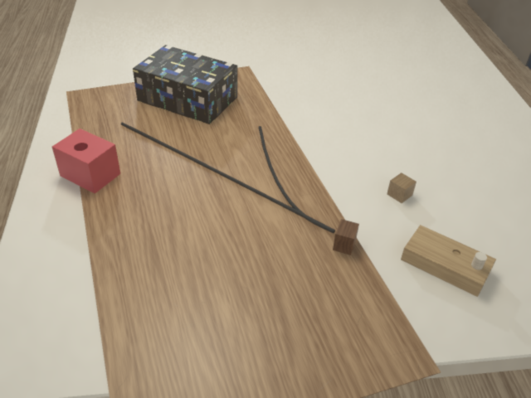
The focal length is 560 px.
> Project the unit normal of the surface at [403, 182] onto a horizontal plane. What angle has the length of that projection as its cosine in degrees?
89°
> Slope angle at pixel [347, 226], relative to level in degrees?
0°
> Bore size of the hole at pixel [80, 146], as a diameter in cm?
2 cm
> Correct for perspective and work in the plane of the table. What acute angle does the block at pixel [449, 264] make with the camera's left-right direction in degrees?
35°
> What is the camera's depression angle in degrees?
42°
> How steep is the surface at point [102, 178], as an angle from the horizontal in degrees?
90°
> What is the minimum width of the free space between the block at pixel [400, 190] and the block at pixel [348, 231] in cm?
10 cm
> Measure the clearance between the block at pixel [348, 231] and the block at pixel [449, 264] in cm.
6 cm
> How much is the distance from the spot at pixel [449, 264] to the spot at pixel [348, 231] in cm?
12 cm
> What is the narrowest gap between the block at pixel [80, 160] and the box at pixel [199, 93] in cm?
15 cm
